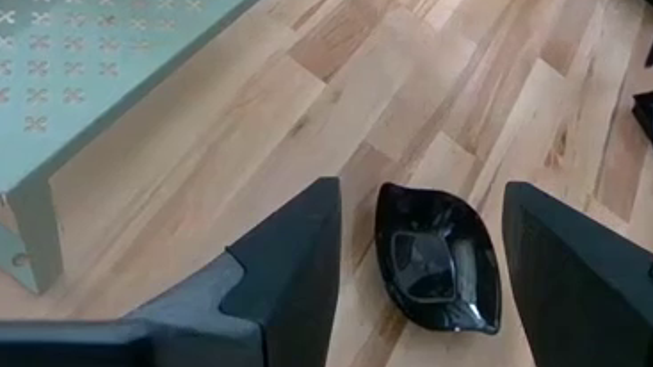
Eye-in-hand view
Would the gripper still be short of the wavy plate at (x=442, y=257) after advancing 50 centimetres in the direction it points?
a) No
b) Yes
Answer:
a
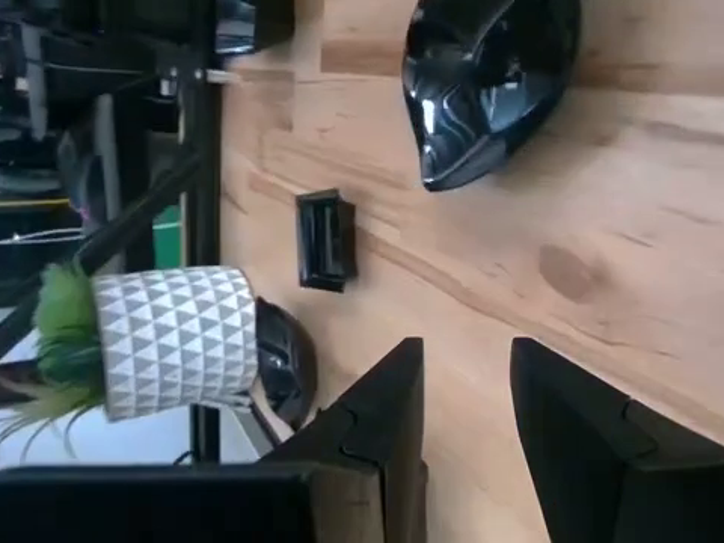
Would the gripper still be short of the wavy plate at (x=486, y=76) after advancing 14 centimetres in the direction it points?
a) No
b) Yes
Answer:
a
